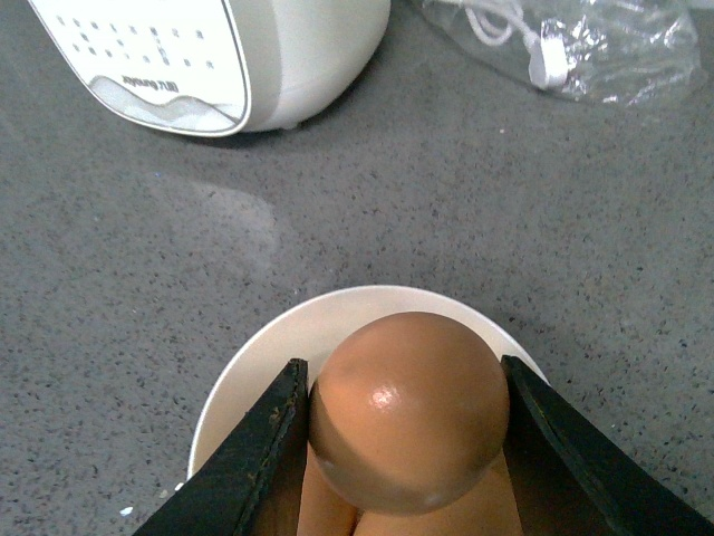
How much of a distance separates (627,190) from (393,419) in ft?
0.801

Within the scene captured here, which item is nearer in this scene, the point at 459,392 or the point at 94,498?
the point at 459,392

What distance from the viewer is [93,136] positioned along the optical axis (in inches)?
13.85

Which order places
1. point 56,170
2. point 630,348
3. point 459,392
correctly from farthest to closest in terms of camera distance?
point 56,170
point 630,348
point 459,392

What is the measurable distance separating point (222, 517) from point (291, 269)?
7.55 inches

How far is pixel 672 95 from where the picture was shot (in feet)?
0.986

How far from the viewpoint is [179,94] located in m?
0.272

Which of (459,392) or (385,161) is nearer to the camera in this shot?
(459,392)

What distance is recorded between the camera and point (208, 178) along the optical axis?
0.999 ft

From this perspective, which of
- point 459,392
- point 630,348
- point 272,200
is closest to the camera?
point 459,392

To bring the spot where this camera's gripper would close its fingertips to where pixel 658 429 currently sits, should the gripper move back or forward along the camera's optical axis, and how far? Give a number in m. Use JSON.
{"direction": "forward", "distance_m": 0.076}

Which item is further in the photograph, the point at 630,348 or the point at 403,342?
the point at 630,348

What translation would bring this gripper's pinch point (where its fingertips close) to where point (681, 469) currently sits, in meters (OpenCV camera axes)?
(0.115, 0.052, 0.067)

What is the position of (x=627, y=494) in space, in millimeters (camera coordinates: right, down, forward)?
(38, 31, 62)

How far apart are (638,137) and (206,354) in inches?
11.57

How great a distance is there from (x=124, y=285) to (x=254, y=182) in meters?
0.103

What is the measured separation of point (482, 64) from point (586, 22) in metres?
0.079

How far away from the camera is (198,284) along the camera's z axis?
248 mm

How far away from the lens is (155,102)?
0.937 feet

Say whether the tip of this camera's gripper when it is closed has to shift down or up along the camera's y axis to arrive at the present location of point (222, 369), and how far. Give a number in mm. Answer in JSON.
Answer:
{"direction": "down", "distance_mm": 24}

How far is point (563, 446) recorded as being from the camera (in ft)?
0.233

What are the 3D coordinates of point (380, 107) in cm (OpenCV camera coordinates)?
(1.7, -12.5, 33.4)

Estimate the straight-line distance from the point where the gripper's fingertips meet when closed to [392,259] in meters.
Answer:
0.147

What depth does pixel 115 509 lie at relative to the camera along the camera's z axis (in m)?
0.179

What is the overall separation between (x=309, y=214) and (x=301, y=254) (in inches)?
1.24

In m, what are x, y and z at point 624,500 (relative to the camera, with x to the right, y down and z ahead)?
(0.037, 0.032, 0.061)

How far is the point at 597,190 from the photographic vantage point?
0.260 metres
